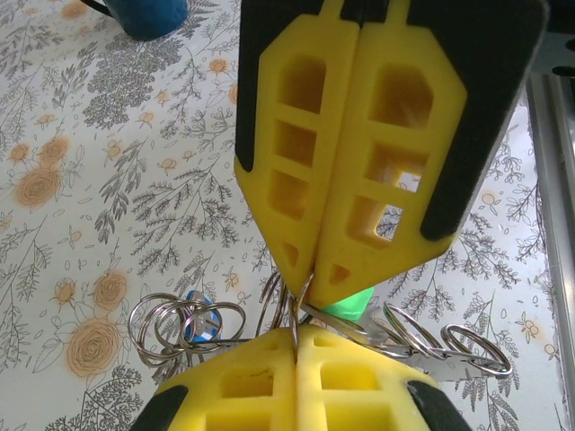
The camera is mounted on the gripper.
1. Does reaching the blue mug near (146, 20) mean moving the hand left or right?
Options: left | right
left
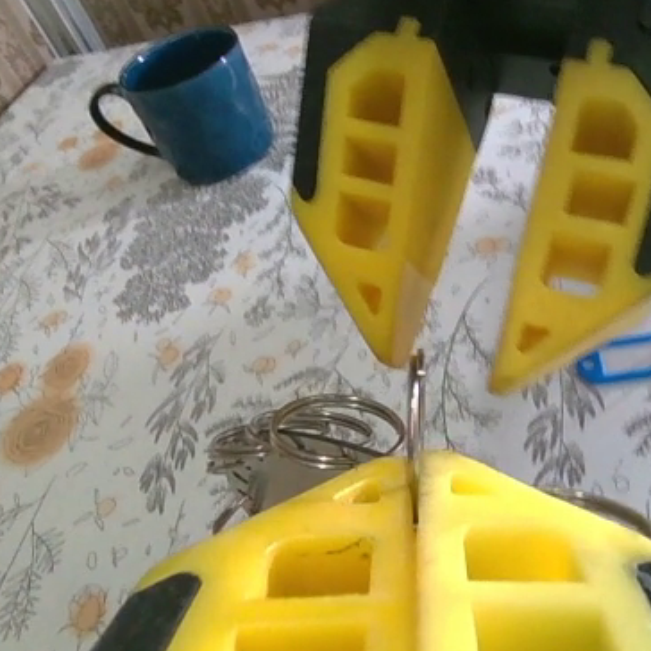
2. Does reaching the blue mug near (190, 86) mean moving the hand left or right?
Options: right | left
left
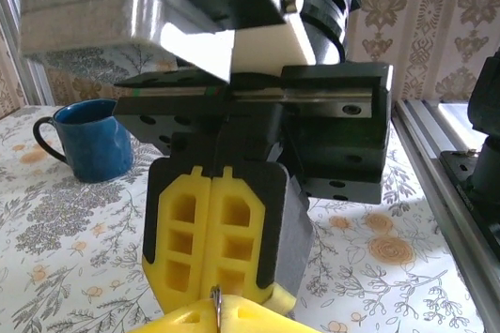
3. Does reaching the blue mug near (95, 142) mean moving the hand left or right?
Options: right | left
left
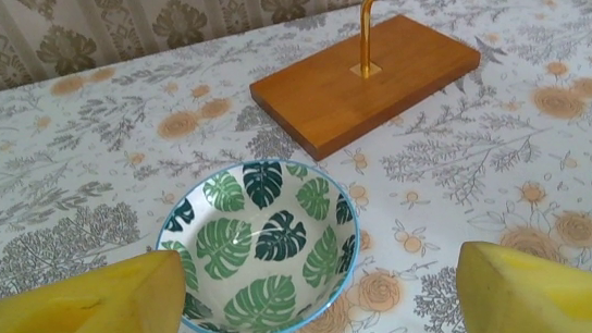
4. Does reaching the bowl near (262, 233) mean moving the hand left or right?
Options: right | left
left
